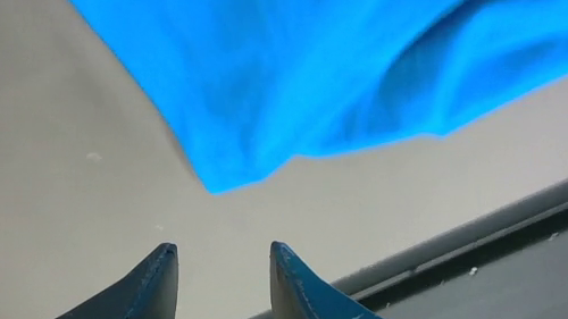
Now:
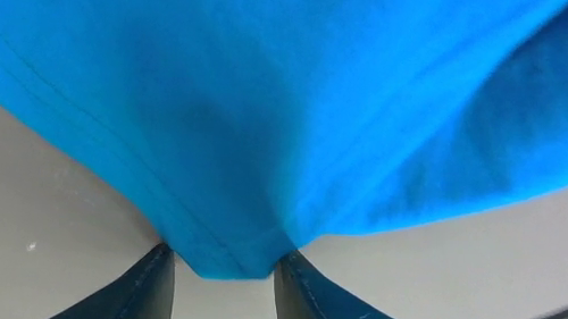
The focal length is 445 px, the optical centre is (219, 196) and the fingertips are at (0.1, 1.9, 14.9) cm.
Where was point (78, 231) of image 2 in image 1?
[130, 147]
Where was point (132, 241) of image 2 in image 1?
[166, 158]
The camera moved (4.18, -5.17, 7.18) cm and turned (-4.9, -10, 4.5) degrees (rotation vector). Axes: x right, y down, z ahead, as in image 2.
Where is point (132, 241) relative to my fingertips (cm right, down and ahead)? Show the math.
In image 1: (166, 158)
Lens distortion: small
Without the rotation = (166, 158) rotated by (4.9, 10, -4.5) degrees = (239, 121)
Shift in y = 121 - 241 = -120 px
Pixels from centre = 121 - 196 = -75 px
Depth = (focal length × move down - pixels from centre × move ahead) / shift = (445 × (-5.17) - (-75) × 7.18) / (-120) = (-2300.65 - (-538.5)) / (-120) = -1762.15 / (-120) = 14.7 cm
Right of the camera = (x - centre x) × depth / focal length = (132 - 219) × 14.7 / 445 = -2.9 cm
Down from the camera = (y - centre y) × depth / focal length = (241 - 196) × 14.7 / 445 = 1.5 cm
Offset = (right, down, depth) - fingertips = (-2.9, 1.5, 14.7) - (0.1, 1.9, 14.9) = (-3.0, -0.4, -0.2) cm
Is that point where the fingertips would close? maybe
